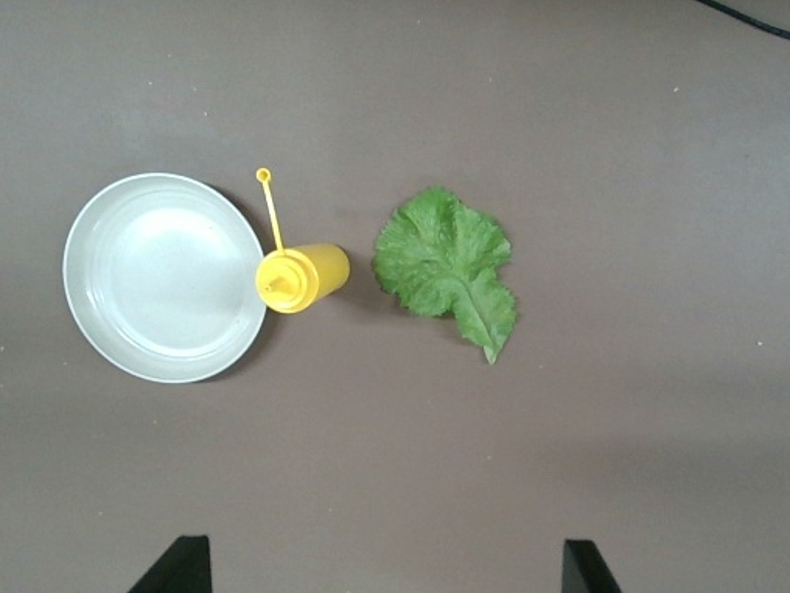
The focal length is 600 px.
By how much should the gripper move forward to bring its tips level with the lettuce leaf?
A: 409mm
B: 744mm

A

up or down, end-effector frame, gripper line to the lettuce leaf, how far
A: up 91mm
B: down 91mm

A

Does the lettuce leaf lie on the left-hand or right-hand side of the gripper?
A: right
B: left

A

